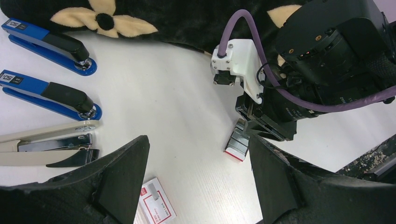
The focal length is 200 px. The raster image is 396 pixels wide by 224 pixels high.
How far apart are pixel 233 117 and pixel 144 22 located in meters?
0.241

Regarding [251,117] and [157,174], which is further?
[157,174]

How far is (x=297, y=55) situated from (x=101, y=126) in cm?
31.2

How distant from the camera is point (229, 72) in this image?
0.220 metres

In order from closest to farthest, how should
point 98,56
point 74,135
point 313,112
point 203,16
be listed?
1. point 313,112
2. point 74,135
3. point 203,16
4. point 98,56

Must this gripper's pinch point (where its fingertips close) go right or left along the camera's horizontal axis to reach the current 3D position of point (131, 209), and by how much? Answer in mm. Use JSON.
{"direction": "left", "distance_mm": 36}

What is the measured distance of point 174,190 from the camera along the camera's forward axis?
1.082 ft

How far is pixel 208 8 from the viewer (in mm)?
338

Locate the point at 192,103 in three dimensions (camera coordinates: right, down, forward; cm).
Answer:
(-1.8, -1.7, 39.2)

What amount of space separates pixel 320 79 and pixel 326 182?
0.141 m

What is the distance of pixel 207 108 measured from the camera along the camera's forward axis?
39.6cm

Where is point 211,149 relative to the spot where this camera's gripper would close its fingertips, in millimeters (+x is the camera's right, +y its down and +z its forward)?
(21, 50, 219)

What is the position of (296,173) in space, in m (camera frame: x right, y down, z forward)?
(0.037, 0.024, 0.079)

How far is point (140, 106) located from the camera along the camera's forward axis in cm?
36.7

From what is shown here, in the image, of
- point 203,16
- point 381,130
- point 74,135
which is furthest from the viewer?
point 381,130

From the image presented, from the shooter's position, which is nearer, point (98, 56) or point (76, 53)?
point (76, 53)

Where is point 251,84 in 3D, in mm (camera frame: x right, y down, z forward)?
(58, -32, 232)

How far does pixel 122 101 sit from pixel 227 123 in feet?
0.657

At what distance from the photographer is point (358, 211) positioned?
0.168ft

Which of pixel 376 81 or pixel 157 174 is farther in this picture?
pixel 157 174

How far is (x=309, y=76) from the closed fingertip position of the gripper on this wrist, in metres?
0.115

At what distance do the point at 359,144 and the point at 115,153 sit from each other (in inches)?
21.16

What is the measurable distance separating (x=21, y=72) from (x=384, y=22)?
19.19 inches

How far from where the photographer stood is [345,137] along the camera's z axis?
45.0 cm

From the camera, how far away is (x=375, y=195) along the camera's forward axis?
0.147 ft

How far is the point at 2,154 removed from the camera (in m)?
0.272

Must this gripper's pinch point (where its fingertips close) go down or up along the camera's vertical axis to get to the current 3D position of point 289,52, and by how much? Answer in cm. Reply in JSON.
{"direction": "up", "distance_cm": 6.8}
